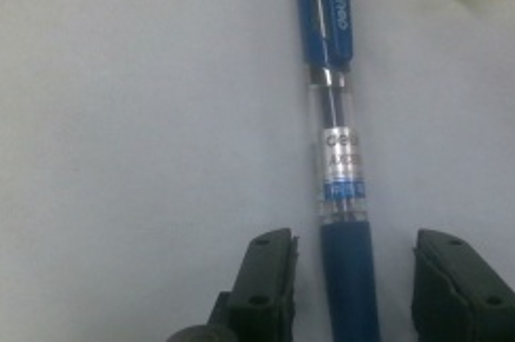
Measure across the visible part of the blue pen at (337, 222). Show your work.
Physical span ≈ 1.0 cm
Edge pixels: (322, 224), (367, 220)
Apparent span = sqrt((367 - 322)^2 + (224 - 220)^2) = 45 px
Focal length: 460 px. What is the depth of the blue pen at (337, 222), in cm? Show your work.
Depth = focal length * physical span / apparent span = 460 * 1.0 / 45 = 10.2 cm
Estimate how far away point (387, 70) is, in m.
0.118
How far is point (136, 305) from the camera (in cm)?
11.5
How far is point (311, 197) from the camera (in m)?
0.116
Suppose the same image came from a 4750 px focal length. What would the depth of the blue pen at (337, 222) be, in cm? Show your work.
Depth = focal length * physical span / apparent span = 4750 * 1.0 / 45 = 105.6 cm
